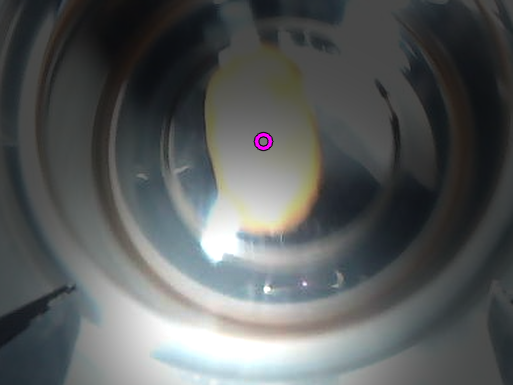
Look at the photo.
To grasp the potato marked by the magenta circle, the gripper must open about 5 centimeters.
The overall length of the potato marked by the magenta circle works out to 9 centimeters.
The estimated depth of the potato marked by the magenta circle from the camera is 26 centimeters.
